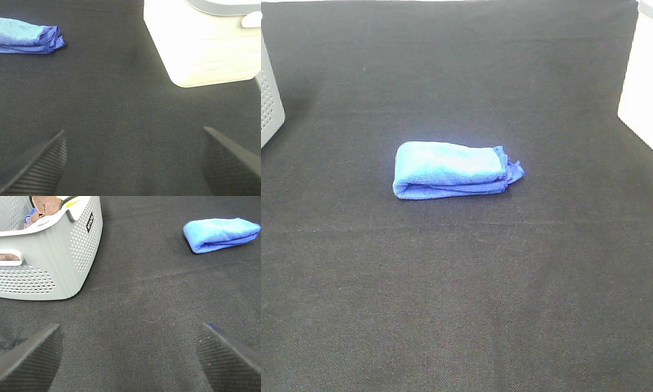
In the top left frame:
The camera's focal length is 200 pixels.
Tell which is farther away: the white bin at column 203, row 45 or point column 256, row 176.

The white bin at column 203, row 45

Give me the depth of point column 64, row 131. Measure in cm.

Around 36.6 cm

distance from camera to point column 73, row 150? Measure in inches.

Around 13.6 in

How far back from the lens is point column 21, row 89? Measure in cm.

Around 42.4 cm

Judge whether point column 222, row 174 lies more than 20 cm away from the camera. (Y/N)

N

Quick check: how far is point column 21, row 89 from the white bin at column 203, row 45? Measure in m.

Around 0.363 m

